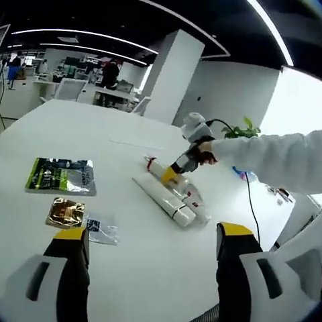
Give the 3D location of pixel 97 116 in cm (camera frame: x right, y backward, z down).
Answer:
(-35.1, -70.2, -24.4)

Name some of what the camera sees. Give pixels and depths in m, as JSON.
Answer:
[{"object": "sachets", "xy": [61, 175], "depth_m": 0.259}]

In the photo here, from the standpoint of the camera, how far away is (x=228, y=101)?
8.734ft

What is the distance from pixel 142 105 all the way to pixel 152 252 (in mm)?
2040

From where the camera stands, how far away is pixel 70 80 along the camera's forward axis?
1.199 meters

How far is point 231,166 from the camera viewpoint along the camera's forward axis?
87.9 cm

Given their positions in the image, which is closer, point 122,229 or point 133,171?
point 122,229

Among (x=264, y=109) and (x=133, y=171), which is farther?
(x=264, y=109)

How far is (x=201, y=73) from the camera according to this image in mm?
3385

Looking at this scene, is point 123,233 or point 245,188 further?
point 245,188

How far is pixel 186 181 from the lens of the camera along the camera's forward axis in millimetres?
388

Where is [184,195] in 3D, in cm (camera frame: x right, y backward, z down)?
(6.0, -34.7, 8.7)

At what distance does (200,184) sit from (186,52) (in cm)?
316.4

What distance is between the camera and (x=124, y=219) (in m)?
0.251

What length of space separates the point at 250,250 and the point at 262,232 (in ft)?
1.542

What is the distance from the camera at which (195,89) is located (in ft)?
11.543

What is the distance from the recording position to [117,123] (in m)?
0.735

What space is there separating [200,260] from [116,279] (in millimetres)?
162
